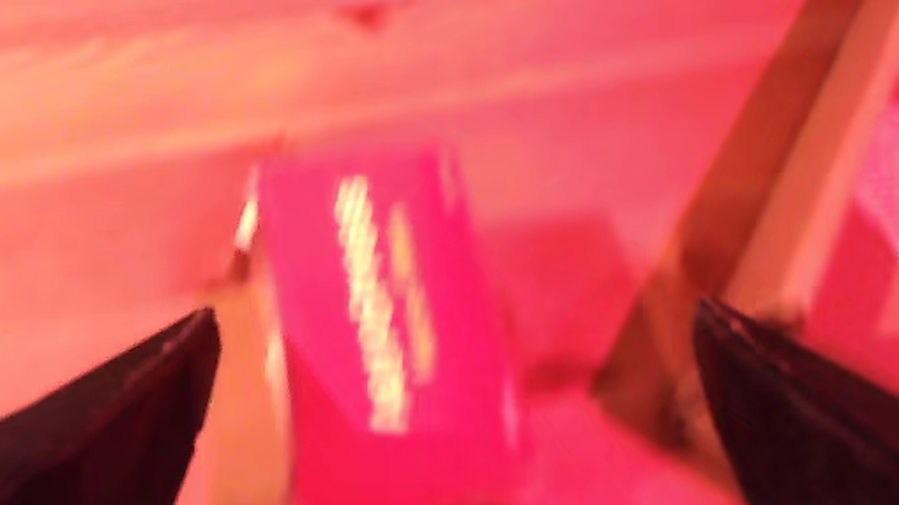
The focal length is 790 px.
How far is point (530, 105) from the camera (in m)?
0.282
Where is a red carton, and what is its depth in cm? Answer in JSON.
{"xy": [403, 405], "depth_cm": 14.1}
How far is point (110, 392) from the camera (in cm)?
9.8
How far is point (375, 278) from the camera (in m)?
0.154
